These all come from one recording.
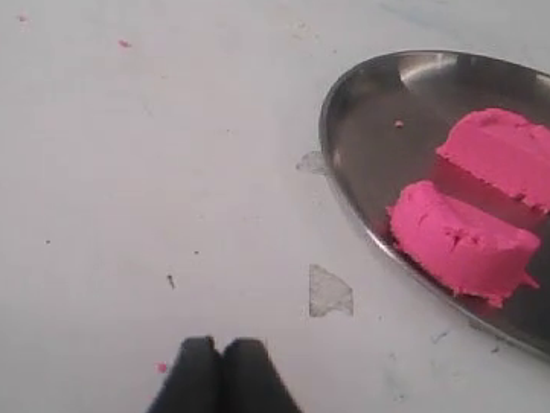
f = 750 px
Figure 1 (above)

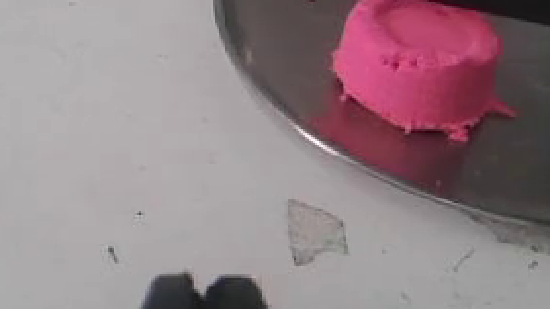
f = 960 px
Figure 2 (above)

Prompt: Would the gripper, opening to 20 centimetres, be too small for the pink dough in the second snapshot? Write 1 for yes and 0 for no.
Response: 0

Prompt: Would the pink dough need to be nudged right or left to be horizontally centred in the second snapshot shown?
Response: Left.

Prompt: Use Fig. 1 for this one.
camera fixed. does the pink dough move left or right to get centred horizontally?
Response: Left.

